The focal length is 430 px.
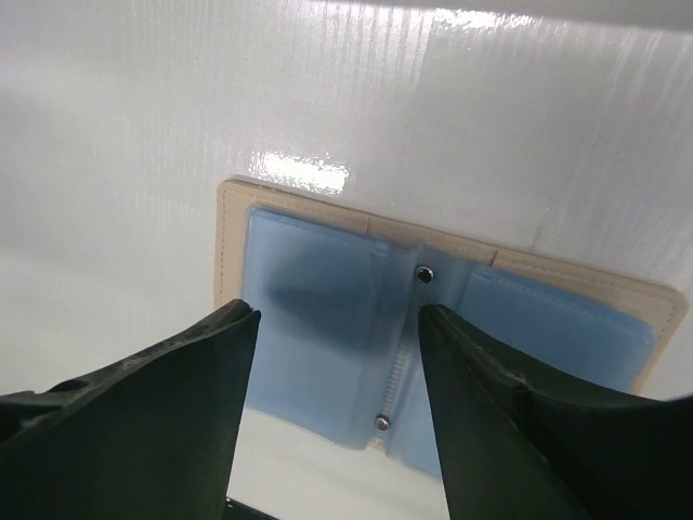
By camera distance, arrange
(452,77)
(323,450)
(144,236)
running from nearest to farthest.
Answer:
(452,77) → (144,236) → (323,450)

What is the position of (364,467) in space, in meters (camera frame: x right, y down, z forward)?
(0.010, 0.099, 0.198)

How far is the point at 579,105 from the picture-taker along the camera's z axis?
11.8 cm

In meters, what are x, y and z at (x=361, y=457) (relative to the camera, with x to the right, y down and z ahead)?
(0.008, 0.093, 0.196)

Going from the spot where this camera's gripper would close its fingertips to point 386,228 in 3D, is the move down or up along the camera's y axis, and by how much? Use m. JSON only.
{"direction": "up", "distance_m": 0.029}

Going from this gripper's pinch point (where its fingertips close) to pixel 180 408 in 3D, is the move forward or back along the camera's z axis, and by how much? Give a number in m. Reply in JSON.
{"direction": "back", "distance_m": 0.068}

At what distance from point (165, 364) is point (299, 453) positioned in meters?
0.144

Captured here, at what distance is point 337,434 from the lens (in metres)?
0.187

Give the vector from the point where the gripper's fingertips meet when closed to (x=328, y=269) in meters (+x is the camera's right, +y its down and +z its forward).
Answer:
(-0.003, -0.014, 0.006)

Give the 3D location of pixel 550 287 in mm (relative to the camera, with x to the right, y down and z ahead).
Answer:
(68, 10, 139)

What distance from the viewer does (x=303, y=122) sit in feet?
0.468

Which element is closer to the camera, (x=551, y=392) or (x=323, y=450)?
(x=551, y=392)

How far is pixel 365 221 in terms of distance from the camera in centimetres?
15.0

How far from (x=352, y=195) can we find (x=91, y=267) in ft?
0.438

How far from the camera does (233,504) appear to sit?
0.240 metres

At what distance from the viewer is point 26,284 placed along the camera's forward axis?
0.216 meters

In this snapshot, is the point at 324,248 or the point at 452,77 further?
the point at 324,248

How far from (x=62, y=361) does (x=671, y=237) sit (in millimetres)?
282

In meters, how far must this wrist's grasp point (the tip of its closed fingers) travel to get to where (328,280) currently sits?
0.013

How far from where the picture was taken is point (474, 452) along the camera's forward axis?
89mm

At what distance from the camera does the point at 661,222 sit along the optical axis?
12.4 centimetres

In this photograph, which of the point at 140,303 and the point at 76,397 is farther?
the point at 140,303

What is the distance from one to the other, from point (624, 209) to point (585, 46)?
48 millimetres

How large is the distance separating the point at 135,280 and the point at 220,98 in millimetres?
95

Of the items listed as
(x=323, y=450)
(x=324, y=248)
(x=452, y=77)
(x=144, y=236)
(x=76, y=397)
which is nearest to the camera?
(x=76, y=397)

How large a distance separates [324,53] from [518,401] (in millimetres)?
113

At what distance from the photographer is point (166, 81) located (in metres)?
0.151
